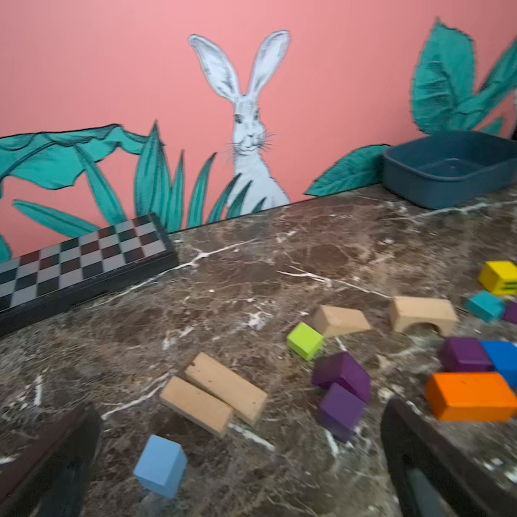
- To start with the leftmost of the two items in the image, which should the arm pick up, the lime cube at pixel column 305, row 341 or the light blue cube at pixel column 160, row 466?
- The light blue cube
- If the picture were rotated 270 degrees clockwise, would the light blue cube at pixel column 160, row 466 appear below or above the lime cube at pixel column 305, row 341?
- Below
